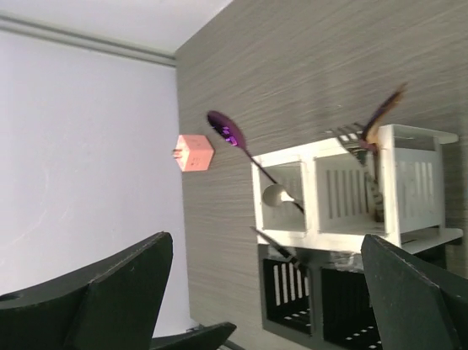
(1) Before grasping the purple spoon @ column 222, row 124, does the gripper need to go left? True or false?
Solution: True.
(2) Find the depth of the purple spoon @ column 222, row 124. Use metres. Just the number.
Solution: 0.362
